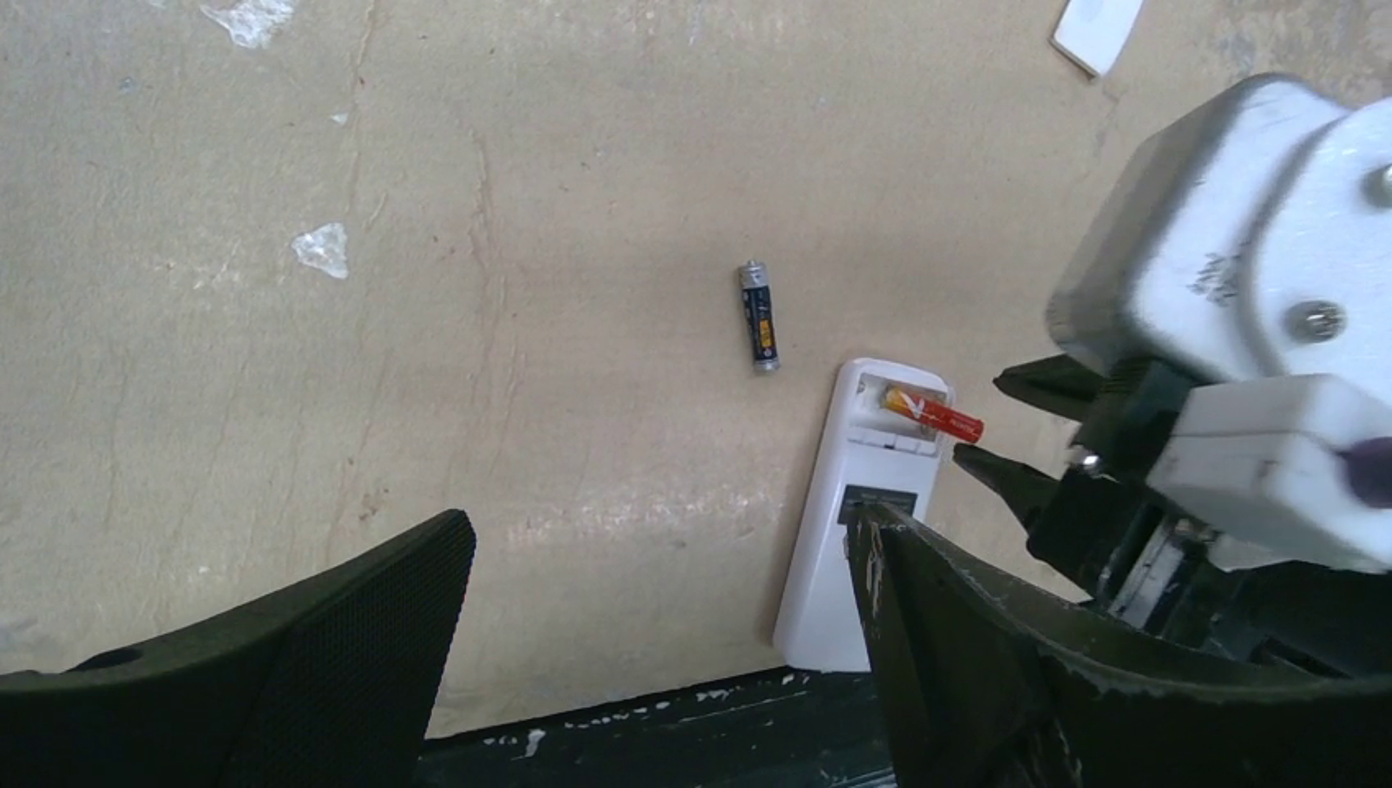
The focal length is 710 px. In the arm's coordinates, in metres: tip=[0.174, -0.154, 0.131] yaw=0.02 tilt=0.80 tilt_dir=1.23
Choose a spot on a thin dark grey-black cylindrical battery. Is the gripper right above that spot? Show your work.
Thin dark grey-black cylindrical battery: at (755, 294)
Where the gripper would land: (570, 431)
Gap right in the image ≈ 0.070 m
Gap up in the image ≈ 0.052 m
Image right, in the arm's axes = (cos(yaw), sin(yaw)) = (cos(0.02), sin(0.02)) = (1.000, 0.020)
Image up, in the arm's axes = (-sin(yaw), cos(yaw)) = (-0.020, 1.000)
Move = gap right × image right + gap up × image up = 0.070 × (1.000, 0.020) + 0.052 × (-0.020, 1.000) = (0.069, 0.053) m
Goal = tip + move = (0.174, -0.154) + (0.069, 0.053) = (0.243, -0.101) m
Length of the move = √(0.069² + 0.053²) = 0.087 m
Lined up (within 0.02 m)? 0.087 ≥ 0.02, so no
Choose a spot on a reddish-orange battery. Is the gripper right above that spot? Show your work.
Reddish-orange battery: at (906, 403)
Where the gripper would land: (570, 431)
Gap right in the image ≈ 0.137 m
Gap up in the image ≈ 0.008 m
Image right, in the arm's axes = (cos(yaw), sin(yaw)) = (cos(0.02), sin(0.02)) = (1.000, 0.020)
Image up, in the arm's axes = (-sin(yaw), cos(yaw)) = (-0.020, 1.000)
Move = gap right × image right + gap up × image up = 0.137 × (1.000, 0.020) + 0.008 × (-0.020, 1.000) = (0.137, 0.011) m
Goal = tip + move = (0.174, -0.154) + (0.137, 0.011) = (0.311, -0.143) m
Length of the move = √(0.137² + 0.011²) = 0.137 m
Lined up (within 0.02 m)? 0.137 ≥ 0.02, so no
